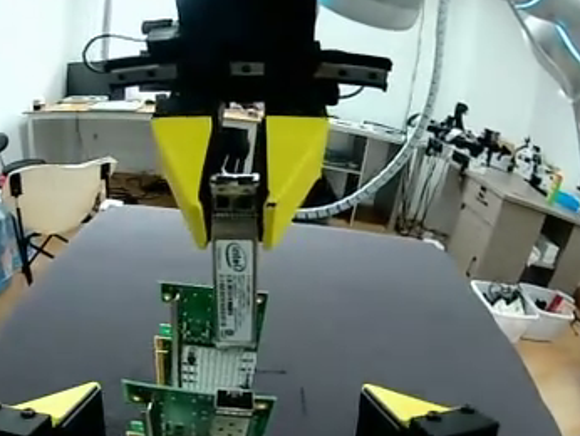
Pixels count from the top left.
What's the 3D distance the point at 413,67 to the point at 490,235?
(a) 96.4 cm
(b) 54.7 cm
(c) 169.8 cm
(c)

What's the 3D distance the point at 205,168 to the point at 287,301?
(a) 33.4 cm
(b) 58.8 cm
(a)

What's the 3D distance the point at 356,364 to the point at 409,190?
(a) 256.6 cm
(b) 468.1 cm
(a)

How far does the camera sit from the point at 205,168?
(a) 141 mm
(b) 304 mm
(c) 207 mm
(a)

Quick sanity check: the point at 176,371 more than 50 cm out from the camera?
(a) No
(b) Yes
(a)

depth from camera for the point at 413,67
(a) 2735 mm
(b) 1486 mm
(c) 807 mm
(a)

